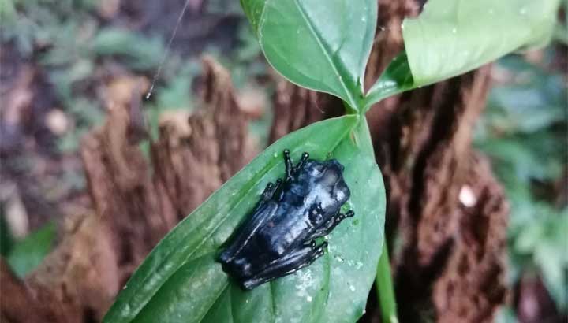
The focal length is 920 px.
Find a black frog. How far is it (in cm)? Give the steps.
Position in the image: (289, 222)
Edges: (238, 280), (339, 164)
Size in the image = √((339 − 238)² + (280 − 164)²) = 154 px
Real size ≈ 3.4 cm
Distance from the camera = focal length × real size / size in the image = 920 × 3.4 / 154 = 20.3 cm
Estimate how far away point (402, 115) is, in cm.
24.8
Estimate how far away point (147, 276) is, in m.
0.186
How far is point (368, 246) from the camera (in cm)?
18.6
